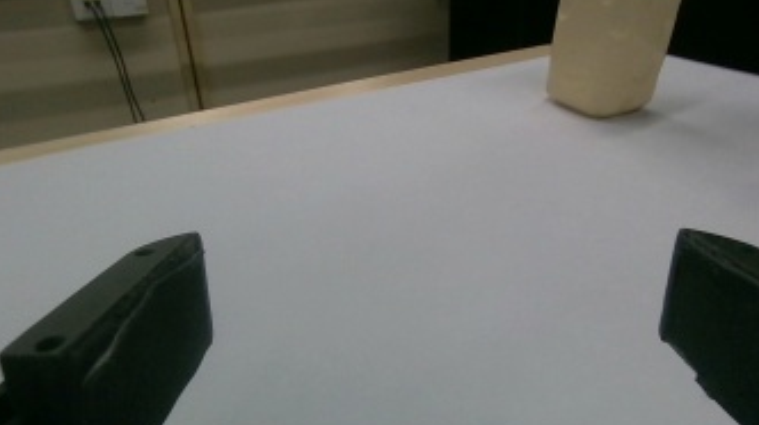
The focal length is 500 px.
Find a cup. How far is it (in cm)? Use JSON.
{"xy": [616, 12], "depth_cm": 40.7}
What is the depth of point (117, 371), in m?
0.066
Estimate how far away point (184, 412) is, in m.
0.193
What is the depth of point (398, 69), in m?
1.834
